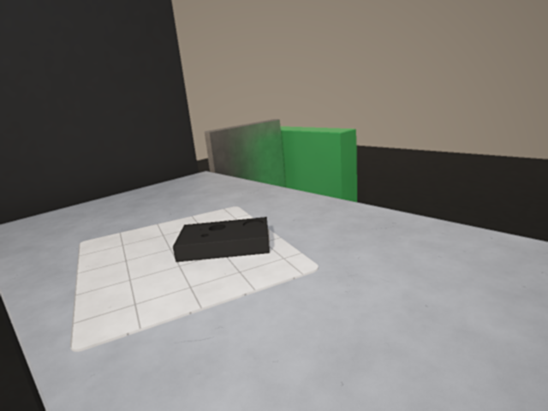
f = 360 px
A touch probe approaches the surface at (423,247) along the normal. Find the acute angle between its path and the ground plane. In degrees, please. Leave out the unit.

90

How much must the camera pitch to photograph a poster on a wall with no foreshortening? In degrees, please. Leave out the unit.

19

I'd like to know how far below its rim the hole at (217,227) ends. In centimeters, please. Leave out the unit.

0.8

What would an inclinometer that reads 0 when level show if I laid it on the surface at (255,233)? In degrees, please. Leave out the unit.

0

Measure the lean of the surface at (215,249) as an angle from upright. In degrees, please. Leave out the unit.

0

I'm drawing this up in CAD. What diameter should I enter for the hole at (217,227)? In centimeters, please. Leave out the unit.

2.4

